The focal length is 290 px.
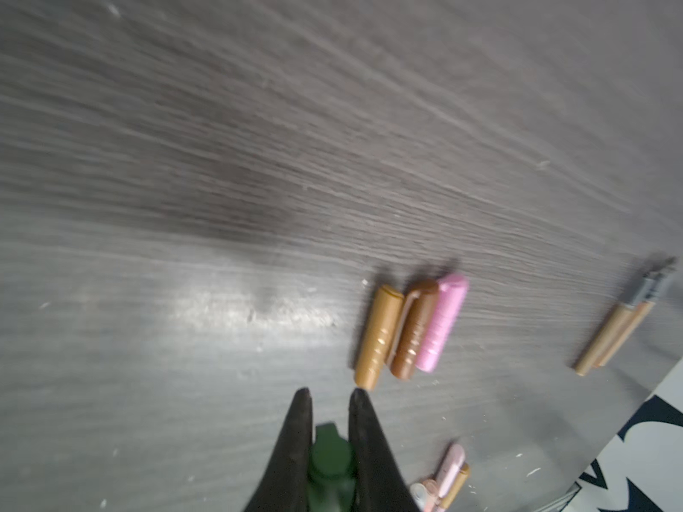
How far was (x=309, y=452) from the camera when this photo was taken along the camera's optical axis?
7.5cm

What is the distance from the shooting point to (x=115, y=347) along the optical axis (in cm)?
10.3

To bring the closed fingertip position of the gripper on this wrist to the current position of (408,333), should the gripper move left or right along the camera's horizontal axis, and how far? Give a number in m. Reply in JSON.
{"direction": "right", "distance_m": 0.041}

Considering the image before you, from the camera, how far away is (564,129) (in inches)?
6.04

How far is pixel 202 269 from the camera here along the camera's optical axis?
104 mm

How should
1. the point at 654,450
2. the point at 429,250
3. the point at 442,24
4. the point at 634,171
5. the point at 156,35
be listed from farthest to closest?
the point at 654,450 > the point at 634,171 > the point at 429,250 > the point at 442,24 > the point at 156,35

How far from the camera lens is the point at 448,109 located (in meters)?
0.118

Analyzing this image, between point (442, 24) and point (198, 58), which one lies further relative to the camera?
point (442, 24)

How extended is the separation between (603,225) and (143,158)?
0.921 ft

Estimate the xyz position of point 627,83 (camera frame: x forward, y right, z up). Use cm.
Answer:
(15.8, 15.4, 8.7)

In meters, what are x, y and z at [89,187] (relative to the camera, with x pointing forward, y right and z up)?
(0.079, -0.074, 0.019)

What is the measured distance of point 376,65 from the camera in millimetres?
98

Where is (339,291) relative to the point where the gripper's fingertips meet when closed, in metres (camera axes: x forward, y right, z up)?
(0.041, 0.004, 0.032)

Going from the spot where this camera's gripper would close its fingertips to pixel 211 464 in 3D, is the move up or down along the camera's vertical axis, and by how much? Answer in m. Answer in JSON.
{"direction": "down", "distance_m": 0.057}

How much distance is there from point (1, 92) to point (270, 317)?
10.2 centimetres

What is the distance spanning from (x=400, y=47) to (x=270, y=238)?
79 mm

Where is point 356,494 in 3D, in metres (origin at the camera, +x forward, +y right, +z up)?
(0.074, 0.004, -0.055)

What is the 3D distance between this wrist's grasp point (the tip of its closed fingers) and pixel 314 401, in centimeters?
7.6

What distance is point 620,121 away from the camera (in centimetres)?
17.0

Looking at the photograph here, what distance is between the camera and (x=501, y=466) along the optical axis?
0.374 metres

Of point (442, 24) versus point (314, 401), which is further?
point (314, 401)

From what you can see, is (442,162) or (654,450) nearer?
(442,162)

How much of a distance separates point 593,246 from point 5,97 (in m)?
0.315

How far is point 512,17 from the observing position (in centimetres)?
11.2

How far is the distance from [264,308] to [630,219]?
278mm

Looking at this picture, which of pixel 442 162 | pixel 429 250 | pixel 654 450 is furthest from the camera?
pixel 654 450

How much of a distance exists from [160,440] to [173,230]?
99 mm
